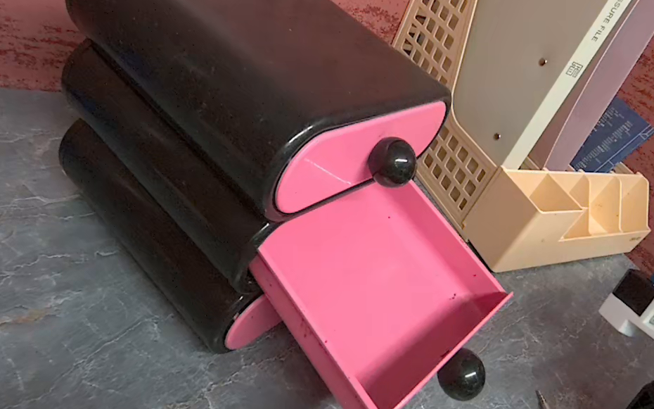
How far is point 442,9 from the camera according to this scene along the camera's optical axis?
0.59 m

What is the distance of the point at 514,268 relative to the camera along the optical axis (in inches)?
21.34

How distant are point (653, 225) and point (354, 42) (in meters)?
0.64

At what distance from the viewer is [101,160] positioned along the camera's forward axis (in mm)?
349

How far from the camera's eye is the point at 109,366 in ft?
1.00

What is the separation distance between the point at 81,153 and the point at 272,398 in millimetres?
214

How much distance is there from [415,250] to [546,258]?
260 millimetres

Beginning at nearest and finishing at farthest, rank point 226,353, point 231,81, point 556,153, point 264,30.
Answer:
point 231,81, point 264,30, point 226,353, point 556,153

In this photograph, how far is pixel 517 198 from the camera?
1.617ft

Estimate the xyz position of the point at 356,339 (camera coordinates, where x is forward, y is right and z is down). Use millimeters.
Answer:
(301, 19, 81)

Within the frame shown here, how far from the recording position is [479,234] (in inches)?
21.21

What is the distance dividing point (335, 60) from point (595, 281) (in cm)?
49.6

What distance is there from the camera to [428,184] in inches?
24.04

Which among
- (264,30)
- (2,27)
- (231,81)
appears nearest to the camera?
(231,81)

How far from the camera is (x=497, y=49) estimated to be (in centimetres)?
52.3

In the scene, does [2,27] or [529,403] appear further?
[2,27]

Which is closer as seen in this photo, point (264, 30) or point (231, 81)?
point (231, 81)

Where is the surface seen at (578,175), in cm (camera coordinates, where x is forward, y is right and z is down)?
(58.1, 32.0, -3.4)

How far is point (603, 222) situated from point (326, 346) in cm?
55.4

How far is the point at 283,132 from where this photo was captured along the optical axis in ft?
0.77

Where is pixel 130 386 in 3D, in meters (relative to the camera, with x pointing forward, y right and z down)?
(0.302, -0.121, 0.105)

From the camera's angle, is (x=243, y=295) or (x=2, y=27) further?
(x=2, y=27)

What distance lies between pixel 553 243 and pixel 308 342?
38.7 centimetres
